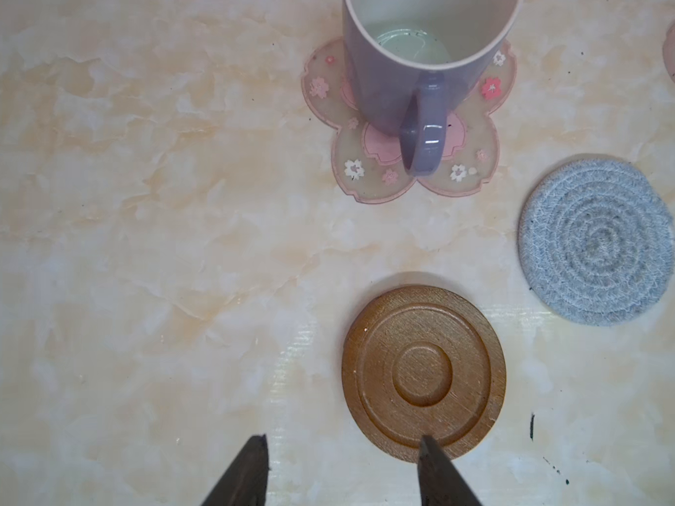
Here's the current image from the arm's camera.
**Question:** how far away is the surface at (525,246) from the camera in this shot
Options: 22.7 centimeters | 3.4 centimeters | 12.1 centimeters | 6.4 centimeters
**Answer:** 22.7 centimeters

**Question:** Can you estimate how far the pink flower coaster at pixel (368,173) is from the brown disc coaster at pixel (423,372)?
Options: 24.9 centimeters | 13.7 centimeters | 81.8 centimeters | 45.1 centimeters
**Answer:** 13.7 centimeters

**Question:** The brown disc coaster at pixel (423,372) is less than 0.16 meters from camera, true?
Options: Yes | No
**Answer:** No

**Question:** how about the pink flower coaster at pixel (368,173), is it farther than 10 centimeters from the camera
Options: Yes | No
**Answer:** Yes

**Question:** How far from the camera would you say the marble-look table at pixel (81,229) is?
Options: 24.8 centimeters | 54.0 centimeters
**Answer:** 24.8 centimeters

